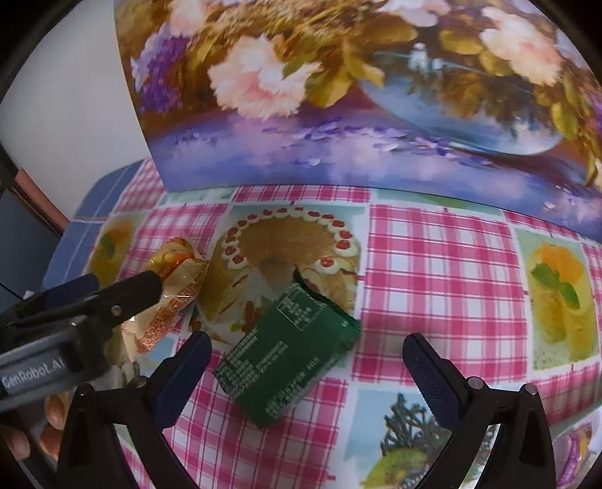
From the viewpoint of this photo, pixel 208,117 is 0.157 m away.
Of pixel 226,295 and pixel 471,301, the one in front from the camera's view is pixel 471,301.
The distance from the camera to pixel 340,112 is 0.134 m.
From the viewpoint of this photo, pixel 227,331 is 0.144 m away.
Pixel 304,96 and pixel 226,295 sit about 0.153 m from each other.
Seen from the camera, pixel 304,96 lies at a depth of 0.131 m.
